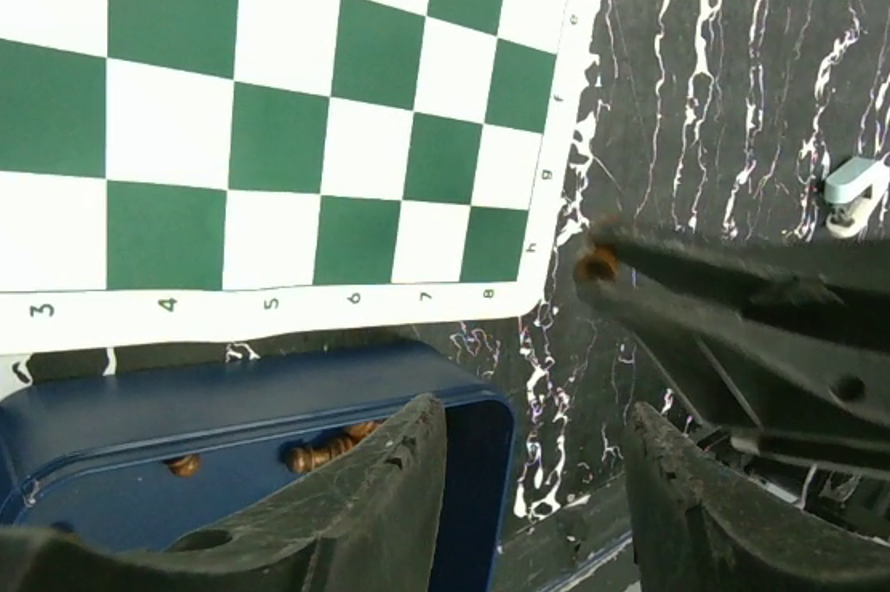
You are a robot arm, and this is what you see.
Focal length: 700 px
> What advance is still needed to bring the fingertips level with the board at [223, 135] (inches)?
4.8
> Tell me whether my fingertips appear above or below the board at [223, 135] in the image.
below
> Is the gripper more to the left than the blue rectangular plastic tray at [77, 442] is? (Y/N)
N
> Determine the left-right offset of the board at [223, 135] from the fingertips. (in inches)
4.3 to the left
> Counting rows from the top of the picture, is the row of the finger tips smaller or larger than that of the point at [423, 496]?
smaller
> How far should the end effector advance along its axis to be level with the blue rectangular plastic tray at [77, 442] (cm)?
1.9
